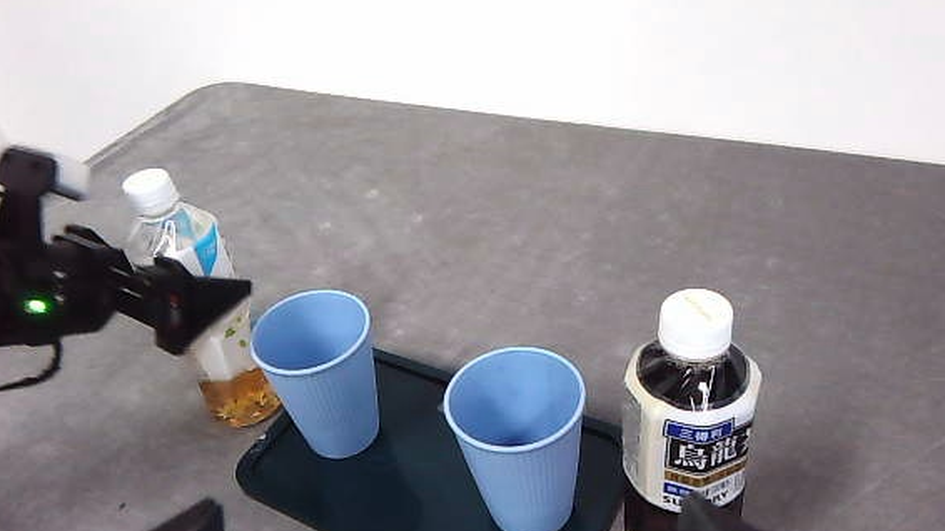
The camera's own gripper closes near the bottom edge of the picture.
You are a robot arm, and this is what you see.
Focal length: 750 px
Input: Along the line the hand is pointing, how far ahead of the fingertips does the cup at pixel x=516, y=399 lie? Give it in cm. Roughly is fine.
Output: About 34 cm.
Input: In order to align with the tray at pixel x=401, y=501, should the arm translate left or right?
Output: Left.
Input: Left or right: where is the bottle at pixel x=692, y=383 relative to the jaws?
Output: Right.
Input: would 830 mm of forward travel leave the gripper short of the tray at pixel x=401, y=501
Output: Nope.
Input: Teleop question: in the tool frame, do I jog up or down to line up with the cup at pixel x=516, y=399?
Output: Down.
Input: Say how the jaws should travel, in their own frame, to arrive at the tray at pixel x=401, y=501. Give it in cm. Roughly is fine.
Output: Left by 3 cm, then down by 22 cm, then forward by 34 cm.
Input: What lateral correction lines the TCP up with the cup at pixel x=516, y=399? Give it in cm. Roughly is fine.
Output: Right by 4 cm.
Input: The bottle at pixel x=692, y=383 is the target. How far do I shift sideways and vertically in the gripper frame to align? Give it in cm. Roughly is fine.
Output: Right by 11 cm, then down by 7 cm.
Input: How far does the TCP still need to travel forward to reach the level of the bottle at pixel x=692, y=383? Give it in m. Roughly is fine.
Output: About 0.21 m.
